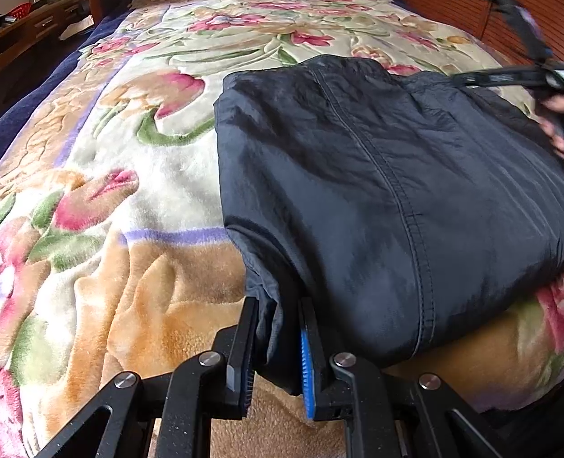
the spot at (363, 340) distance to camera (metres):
0.114
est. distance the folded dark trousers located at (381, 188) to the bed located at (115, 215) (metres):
0.188
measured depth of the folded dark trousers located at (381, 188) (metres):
0.150
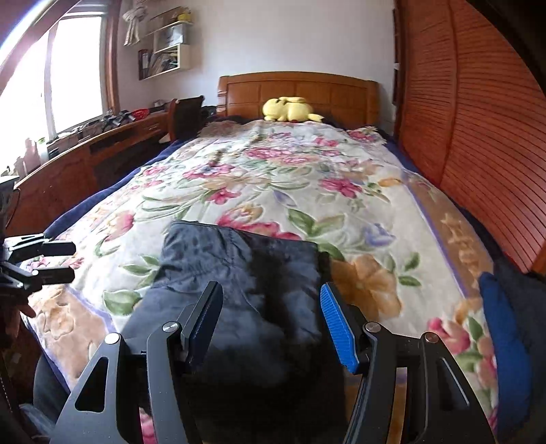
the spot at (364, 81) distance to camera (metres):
1.344
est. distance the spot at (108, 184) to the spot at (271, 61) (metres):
1.708
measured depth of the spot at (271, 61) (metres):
1.452
